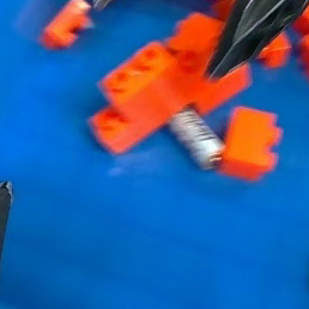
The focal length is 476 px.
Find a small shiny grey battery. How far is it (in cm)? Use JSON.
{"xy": [195, 138], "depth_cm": 21.8}
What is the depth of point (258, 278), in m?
0.197
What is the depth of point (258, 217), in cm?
21.0
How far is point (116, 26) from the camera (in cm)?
26.5
